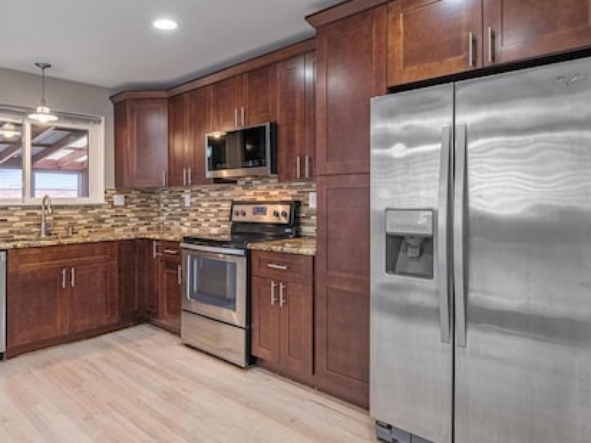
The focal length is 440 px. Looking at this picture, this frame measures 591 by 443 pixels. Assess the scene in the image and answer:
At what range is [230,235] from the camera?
164 inches

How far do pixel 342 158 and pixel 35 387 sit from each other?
2606 mm

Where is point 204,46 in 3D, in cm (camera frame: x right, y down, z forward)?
(-74, -141, 343)

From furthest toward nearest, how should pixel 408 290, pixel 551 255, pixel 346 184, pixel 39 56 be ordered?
pixel 39 56, pixel 346 184, pixel 408 290, pixel 551 255

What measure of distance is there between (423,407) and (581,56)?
1.78 meters

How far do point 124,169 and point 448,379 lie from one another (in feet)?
12.2

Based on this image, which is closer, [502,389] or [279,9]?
[502,389]

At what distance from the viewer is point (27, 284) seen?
3460 millimetres

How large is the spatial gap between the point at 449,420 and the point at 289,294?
127cm

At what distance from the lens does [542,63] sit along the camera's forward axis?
2.20m

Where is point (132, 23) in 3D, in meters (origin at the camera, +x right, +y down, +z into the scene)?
(-1.14, -1.38, 2.89)

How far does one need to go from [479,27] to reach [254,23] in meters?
1.50

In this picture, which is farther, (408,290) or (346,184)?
(346,184)

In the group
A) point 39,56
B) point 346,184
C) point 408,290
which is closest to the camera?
point 408,290

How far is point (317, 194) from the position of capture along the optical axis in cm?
290

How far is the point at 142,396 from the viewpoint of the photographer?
284cm

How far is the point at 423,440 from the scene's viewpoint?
2.34m

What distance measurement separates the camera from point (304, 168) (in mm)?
3358

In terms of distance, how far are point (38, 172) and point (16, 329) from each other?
158 centimetres

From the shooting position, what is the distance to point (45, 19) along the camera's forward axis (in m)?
2.72

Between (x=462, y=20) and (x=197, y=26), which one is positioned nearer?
(x=462, y=20)

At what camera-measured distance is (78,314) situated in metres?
3.82

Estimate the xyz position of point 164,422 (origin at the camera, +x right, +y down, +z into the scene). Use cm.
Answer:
(-78, 117, 252)
